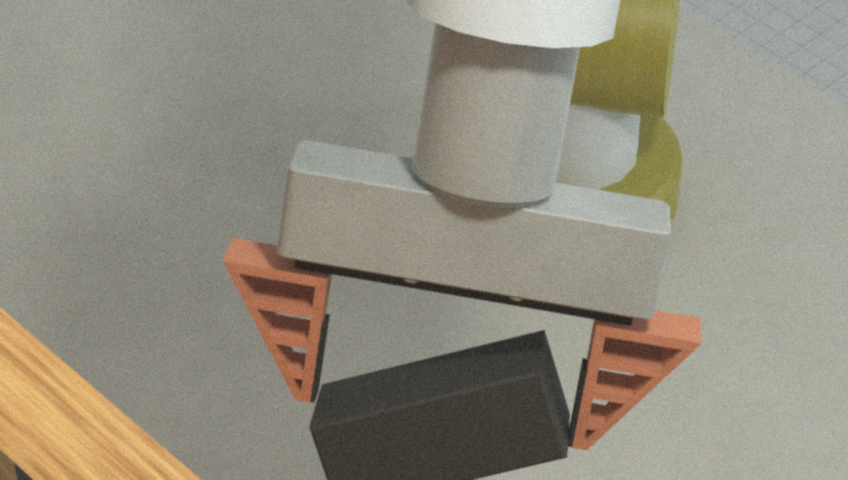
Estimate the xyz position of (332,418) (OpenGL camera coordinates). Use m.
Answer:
(-0.030, -0.058, -0.799)

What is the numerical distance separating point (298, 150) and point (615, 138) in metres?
0.487

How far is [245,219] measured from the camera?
1.310 m

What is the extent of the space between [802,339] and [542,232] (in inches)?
19.69

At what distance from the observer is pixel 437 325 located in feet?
4.113

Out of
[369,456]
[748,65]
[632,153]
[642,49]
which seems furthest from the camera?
[748,65]

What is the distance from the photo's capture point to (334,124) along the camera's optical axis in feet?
4.474

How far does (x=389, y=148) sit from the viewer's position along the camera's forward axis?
1349 mm

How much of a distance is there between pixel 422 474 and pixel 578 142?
0.472m

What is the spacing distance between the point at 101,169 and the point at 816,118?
0.393 metres

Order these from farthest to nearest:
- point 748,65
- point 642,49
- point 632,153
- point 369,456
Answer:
point 748,65, point 632,153, point 642,49, point 369,456

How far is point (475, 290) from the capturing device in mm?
781

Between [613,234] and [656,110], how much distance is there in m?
0.456

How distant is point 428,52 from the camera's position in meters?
1.407

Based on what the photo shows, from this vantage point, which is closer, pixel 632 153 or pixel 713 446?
pixel 713 446

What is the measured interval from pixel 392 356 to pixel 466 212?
1.551 ft

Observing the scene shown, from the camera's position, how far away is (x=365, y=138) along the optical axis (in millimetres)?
1355

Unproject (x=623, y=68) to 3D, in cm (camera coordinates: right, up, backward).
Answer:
(9.7, 8.3, -119.9)

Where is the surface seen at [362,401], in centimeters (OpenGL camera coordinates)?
(-2.0, -5.3, -80.6)

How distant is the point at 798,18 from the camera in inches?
110.21

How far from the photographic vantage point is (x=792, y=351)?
123.9 centimetres

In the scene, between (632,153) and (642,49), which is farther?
(632,153)
